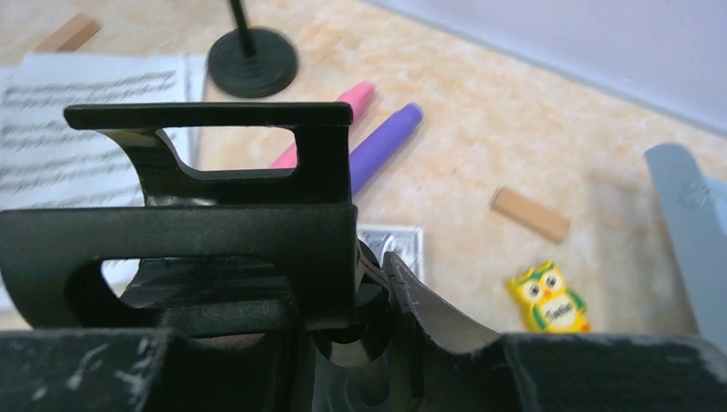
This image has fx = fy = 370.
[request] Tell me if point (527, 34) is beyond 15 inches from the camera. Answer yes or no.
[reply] yes
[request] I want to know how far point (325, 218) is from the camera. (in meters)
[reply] The z-distance from the camera to point (325, 218) is 0.061 meters.
